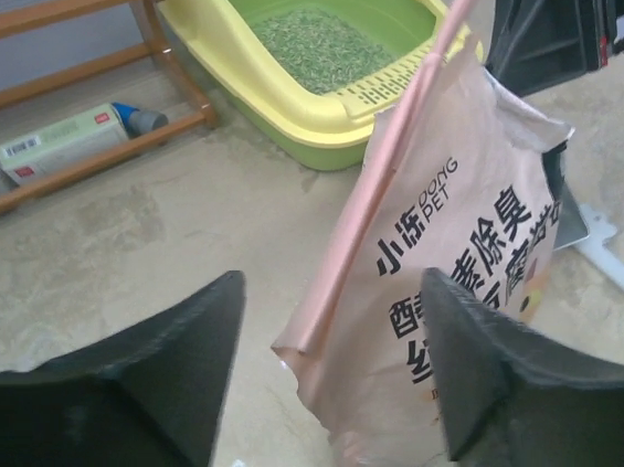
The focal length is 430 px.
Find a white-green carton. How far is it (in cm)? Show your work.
Pixel: (42, 152)
Edges: (53, 125), (69, 166)
Span in the image = √((69 - 53)² + (166 - 125)²) = 44 px
Actual span ≈ 4.4 cm
Depth = focal length · actual span / span in the image = 430 · 4.4 / 44 = 43.0 cm
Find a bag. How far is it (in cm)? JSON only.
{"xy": [452, 197], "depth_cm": 19.3}
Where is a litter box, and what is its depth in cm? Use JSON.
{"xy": [314, 28], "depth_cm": 62.8}
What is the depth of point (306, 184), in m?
0.475
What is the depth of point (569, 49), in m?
0.289
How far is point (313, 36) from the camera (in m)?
0.610
